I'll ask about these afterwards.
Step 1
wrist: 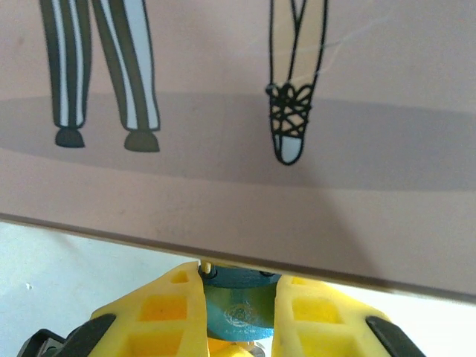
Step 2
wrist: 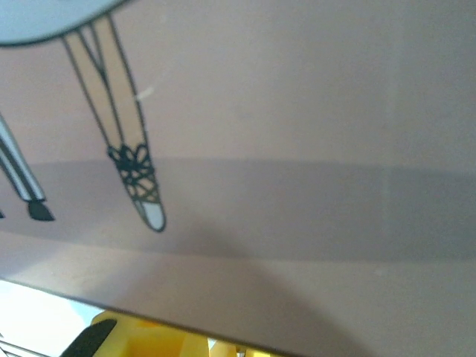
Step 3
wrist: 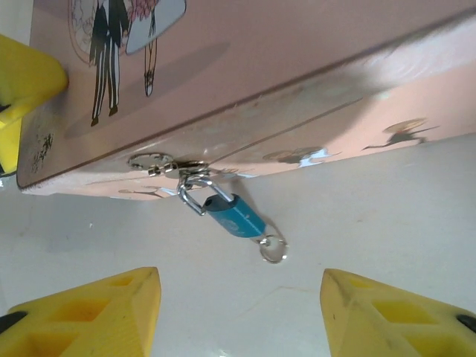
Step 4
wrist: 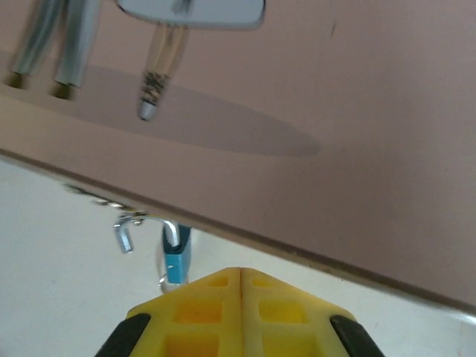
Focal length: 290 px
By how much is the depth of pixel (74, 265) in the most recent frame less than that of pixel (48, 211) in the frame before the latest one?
189 millimeters

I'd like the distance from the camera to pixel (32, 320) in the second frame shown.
Roughly 366 millimeters

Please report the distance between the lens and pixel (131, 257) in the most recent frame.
Roughly 155 millimeters

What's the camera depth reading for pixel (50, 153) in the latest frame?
Roughly 63 millimeters

